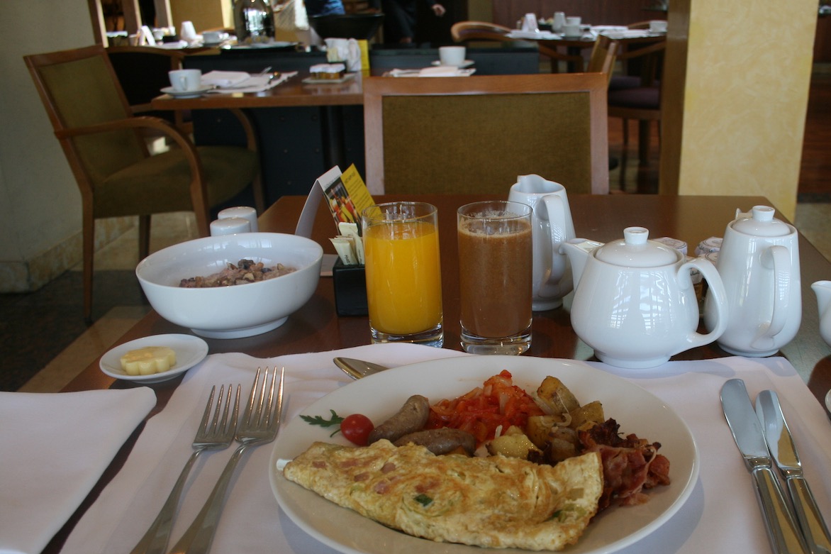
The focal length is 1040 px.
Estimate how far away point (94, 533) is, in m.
0.614
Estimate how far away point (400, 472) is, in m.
0.613
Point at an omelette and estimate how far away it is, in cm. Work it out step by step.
Pixel: (456, 492)
Endpoints: (284, 471), (597, 509)
Span in pixels = sqrt((597 - 284)^2 + (509 - 471)^2) = 315 px
Real span ≈ 18.1 cm
Distance = focal length * real span / span in pixels = 1040 * 18.1 / 315 = 59.8 cm
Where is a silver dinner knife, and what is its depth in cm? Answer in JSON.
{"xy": [765, 482], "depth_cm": 66.2}
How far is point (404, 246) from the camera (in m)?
0.856
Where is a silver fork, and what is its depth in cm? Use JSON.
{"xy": [248, 437], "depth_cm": 71.4}
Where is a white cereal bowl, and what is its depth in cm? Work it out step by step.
Pixel: (238, 298)
Endpoints: (144, 291), (319, 274)
Span in pixels = sqrt((319 - 144)^2 + (291 - 274)^2) = 176 px
Real span ≈ 15.4 cm
Distance = focal length * real span / span in pixels = 1040 * 15.4 / 176 = 91.0 cm
